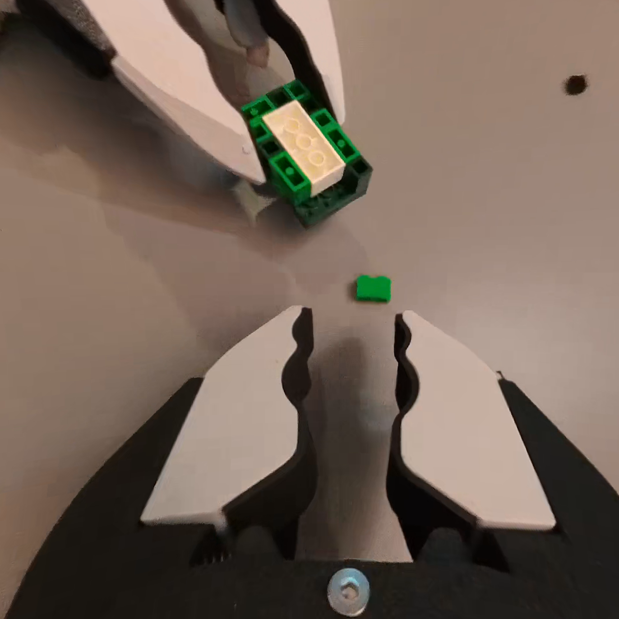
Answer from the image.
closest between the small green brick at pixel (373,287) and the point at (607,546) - the point at (607,546)
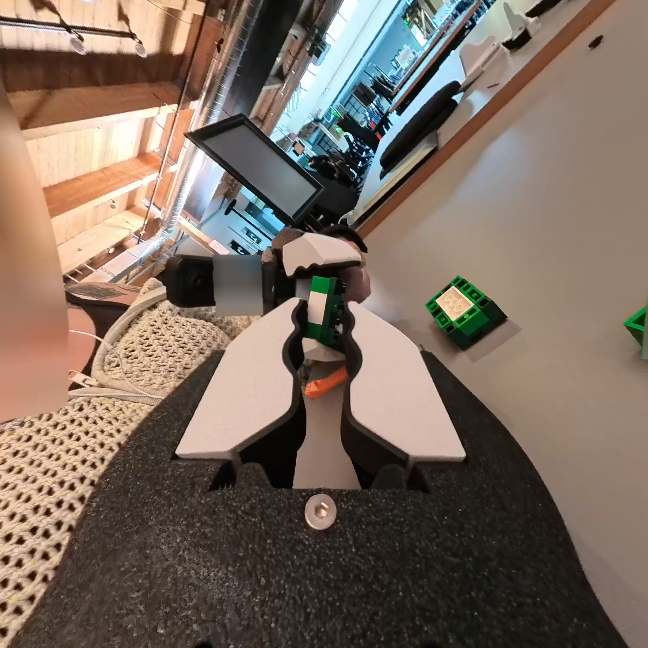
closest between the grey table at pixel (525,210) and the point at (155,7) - the grey table at pixel (525,210)
